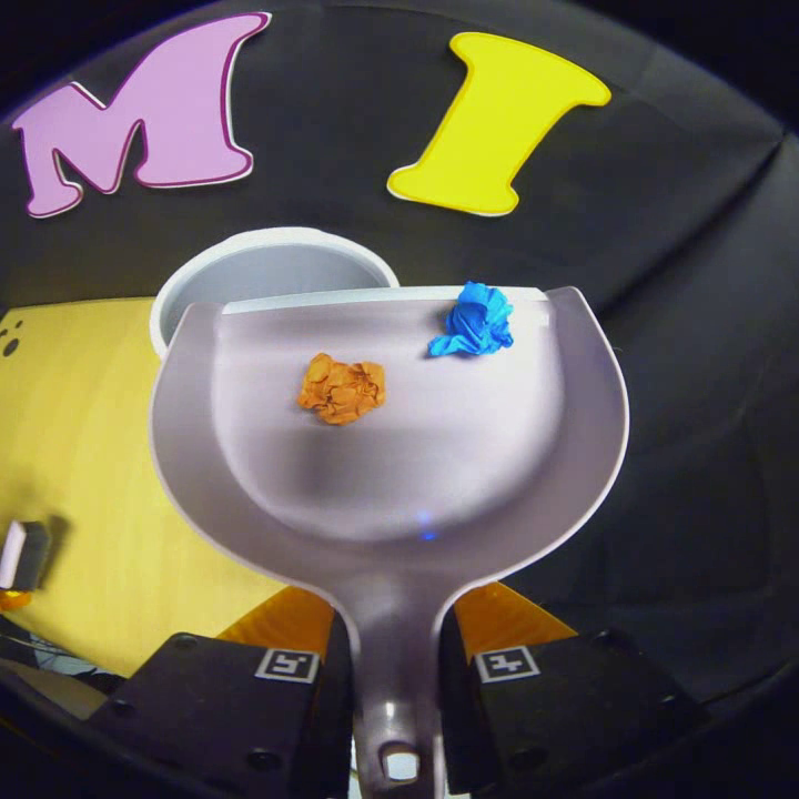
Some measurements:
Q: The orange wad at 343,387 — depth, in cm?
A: about 16.0 centimetres
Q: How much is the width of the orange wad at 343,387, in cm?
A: about 4.1 centimetres
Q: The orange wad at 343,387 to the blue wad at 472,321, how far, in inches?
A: about 2.8 inches
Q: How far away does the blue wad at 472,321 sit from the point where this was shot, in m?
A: about 0.166 metres
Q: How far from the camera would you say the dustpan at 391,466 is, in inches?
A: about 6.3 inches
